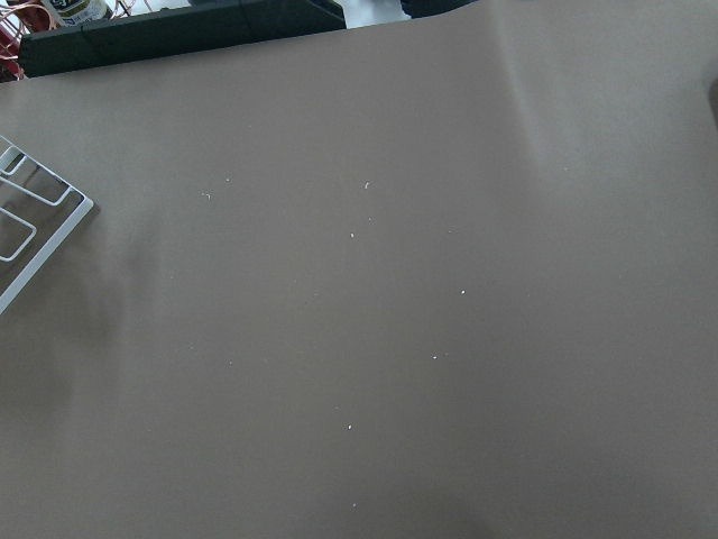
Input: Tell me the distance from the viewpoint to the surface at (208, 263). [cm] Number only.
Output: 51
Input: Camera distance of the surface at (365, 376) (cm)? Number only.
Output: 46
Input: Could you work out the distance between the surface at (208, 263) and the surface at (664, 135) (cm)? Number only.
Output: 46
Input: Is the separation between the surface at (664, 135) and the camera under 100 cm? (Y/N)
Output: Y
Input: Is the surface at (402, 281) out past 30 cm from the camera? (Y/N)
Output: Y
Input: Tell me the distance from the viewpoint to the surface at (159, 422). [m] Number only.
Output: 0.47
